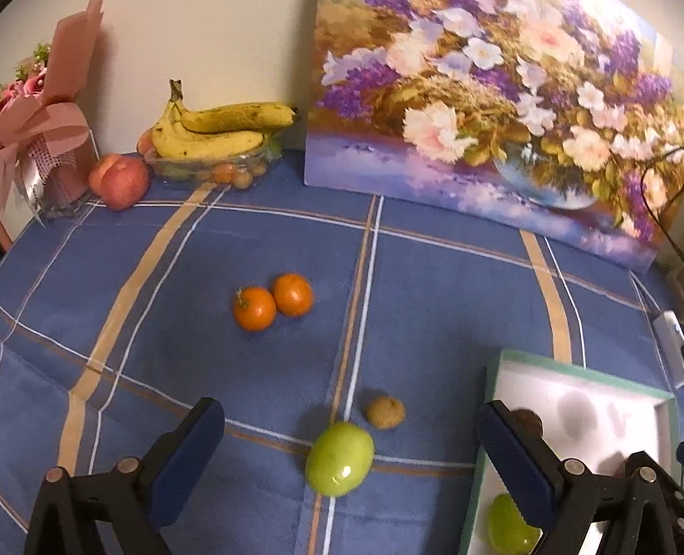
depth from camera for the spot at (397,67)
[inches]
10.7 inches

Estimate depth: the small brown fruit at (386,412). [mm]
189 millimetres

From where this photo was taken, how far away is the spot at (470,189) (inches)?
13.5 inches

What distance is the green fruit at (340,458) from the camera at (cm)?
15.6 centimetres

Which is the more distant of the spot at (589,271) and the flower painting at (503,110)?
The spot at (589,271)

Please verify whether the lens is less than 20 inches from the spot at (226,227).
Yes

